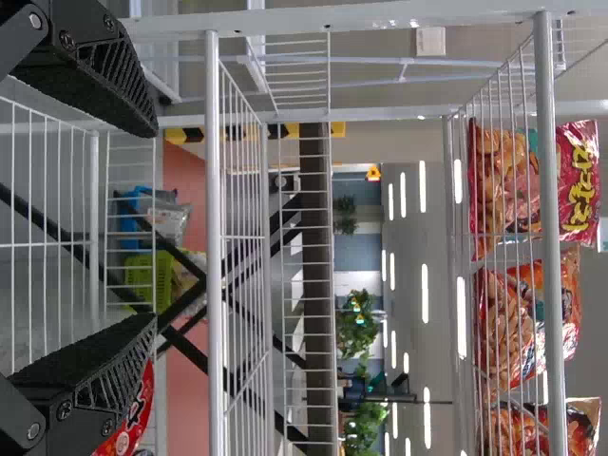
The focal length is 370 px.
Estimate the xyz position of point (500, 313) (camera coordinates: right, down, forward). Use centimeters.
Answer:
(22.5, 10.1, 42.3)

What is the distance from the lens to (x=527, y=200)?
1.420ft

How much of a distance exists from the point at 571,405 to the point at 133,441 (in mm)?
567

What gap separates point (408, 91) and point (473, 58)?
11.27 inches

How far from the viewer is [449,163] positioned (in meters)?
0.538

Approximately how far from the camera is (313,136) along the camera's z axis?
55.6 centimetres

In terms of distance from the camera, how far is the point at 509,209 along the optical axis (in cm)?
44.5

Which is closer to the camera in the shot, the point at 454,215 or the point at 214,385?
the point at 214,385

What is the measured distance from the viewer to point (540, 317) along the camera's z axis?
450 mm

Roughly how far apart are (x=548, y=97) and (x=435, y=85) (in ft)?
4.392

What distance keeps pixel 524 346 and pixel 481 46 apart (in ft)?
4.708

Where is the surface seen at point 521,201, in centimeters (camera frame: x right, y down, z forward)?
(26.1, -2.7, 44.4)

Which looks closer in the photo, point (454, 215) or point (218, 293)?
point (218, 293)

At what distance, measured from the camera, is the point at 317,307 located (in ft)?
1.817

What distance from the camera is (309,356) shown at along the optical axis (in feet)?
1.836

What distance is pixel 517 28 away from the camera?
1471mm

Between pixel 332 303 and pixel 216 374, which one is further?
pixel 332 303

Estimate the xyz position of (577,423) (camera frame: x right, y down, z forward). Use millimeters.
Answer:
(347, 252, 469)

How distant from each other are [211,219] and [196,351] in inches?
20.21

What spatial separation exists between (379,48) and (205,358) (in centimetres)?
135.5

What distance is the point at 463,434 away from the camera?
20.59 inches
